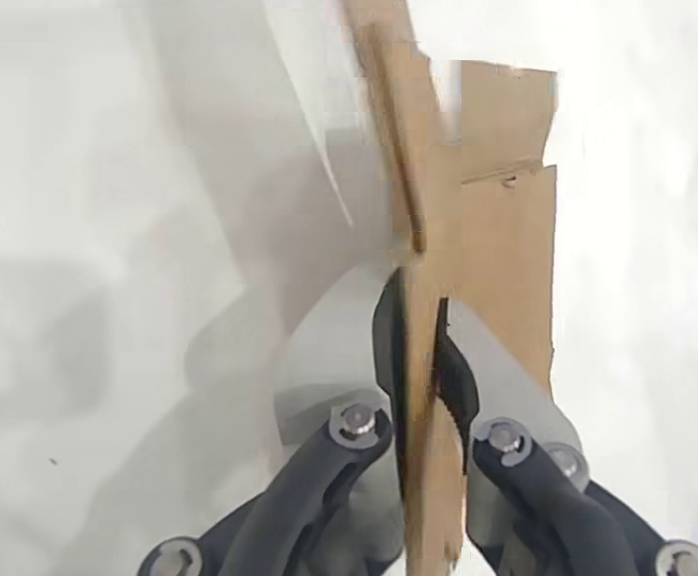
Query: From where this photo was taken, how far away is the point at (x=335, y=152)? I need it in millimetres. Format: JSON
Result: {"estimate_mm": 164}
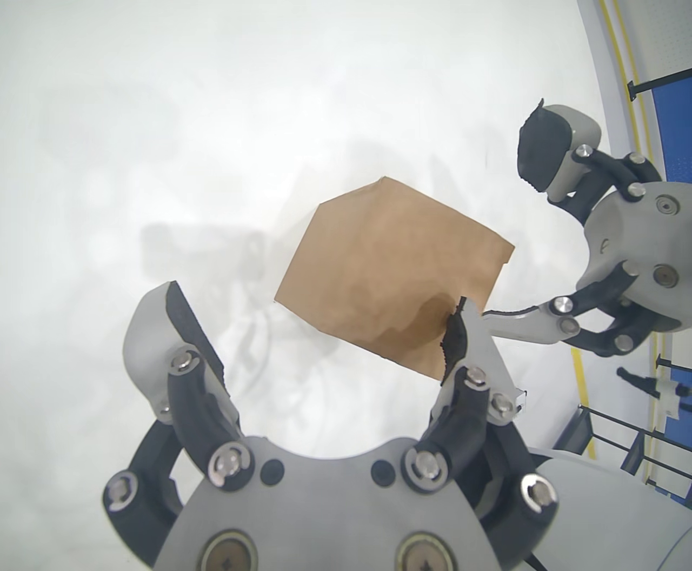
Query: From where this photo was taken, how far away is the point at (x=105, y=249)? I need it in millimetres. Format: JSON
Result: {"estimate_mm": 137}
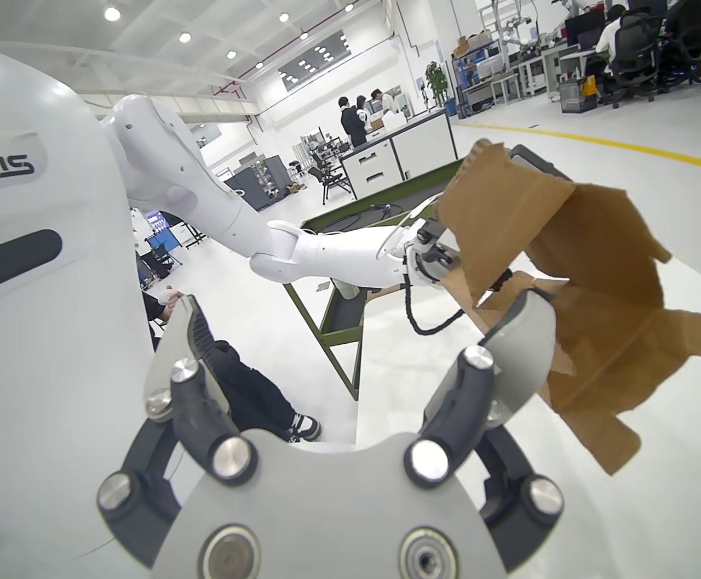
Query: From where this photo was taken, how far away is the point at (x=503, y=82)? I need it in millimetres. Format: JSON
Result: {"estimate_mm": 4388}
